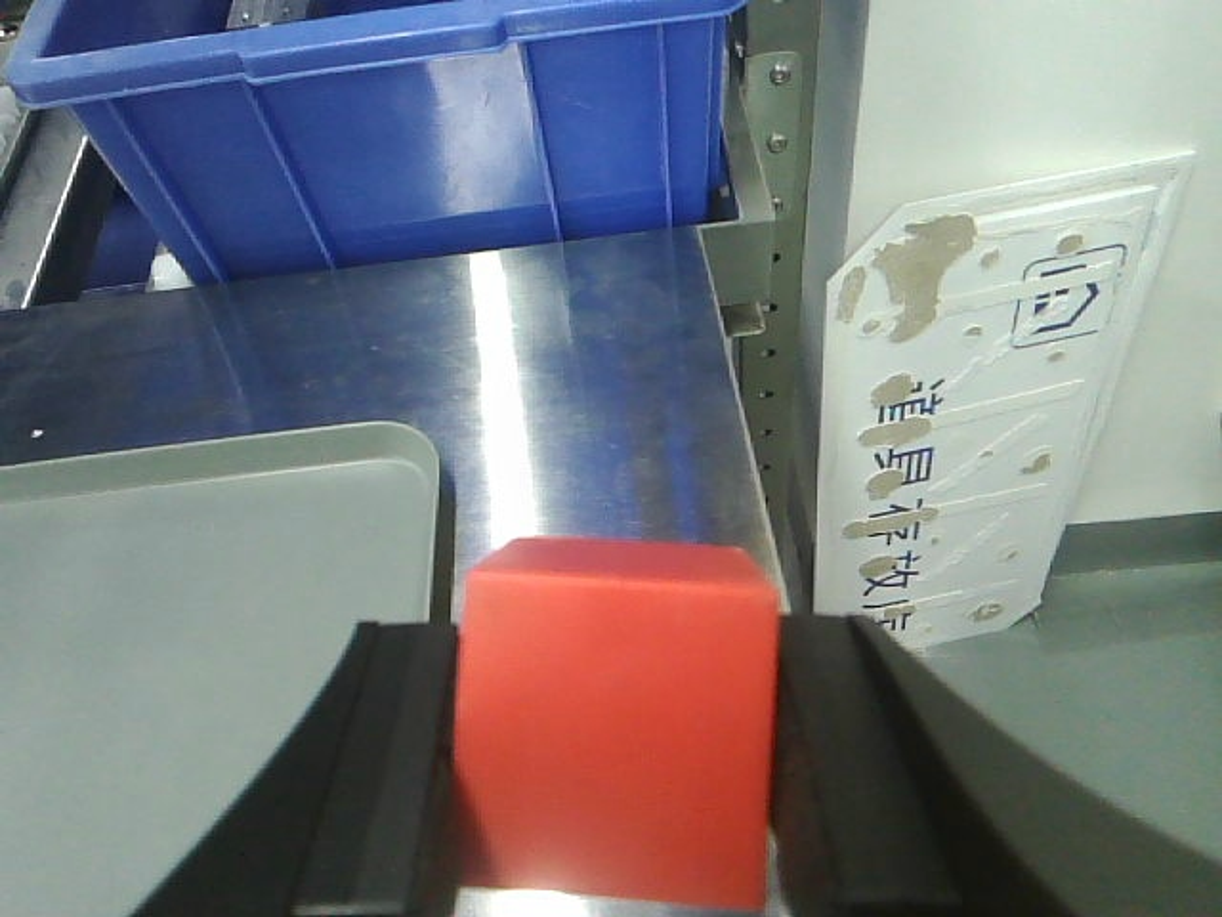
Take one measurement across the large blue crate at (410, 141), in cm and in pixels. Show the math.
Actual size ≈ 31.5 cm
Edges: (94, 141), (718, 141)
Size in pixels = 718 − 94 = 624 px
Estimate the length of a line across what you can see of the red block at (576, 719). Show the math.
Actual size ≈ 3.2 cm
Edges: (457, 713), (772, 729)
Size in pixels = √((772 − 457)² + (729 − 713)²) = 315 px
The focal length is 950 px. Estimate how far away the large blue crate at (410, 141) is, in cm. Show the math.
Depth = focal length × actual size / size in pixels = 950 × 31.5 / 624 = 48.0 cm
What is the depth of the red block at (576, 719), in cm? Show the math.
Depth = focal length × actual size / size in pixels = 950 × 3.2 / 315 = 9.7 cm
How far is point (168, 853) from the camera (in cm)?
32.2
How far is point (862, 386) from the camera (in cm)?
87.9
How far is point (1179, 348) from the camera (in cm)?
93.7
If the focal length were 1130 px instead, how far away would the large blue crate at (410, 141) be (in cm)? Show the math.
Depth = focal length × actual size / size in pixels = 1130 × 31.5 / 624 = 57.0 cm
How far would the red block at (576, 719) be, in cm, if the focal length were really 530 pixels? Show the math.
Depth = focal length × actual size / size in pixels = 530 × 3.2 / 315 = 5.4 cm
